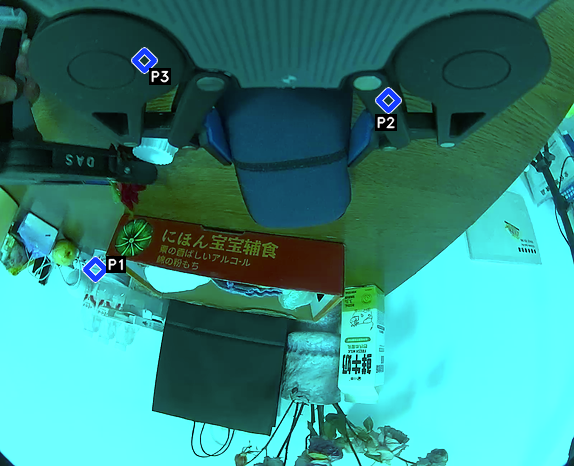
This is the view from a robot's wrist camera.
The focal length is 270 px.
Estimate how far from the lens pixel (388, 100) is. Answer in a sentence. The distance between the camera and pixel (388, 100) comes out to 6.6 cm.
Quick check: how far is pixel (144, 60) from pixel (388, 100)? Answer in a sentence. distance from pixel (144, 60) to pixel (388, 100) is roughly 6.4 cm
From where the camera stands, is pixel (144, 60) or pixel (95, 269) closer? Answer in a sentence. Looking at pixel (144, 60) and pixel (95, 269), the camera sits closer to pixel (144, 60).
